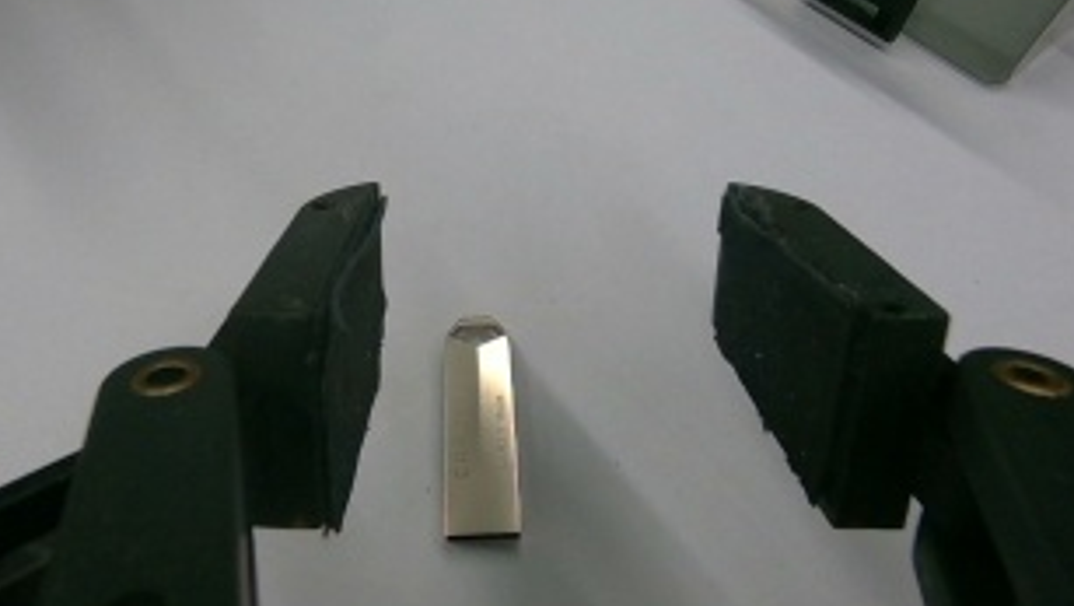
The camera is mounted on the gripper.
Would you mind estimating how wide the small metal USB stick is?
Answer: 1.2 cm
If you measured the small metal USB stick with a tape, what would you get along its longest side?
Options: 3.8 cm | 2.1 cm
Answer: 3.8 cm
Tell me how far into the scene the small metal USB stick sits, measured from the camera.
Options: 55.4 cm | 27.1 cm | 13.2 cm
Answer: 13.2 cm
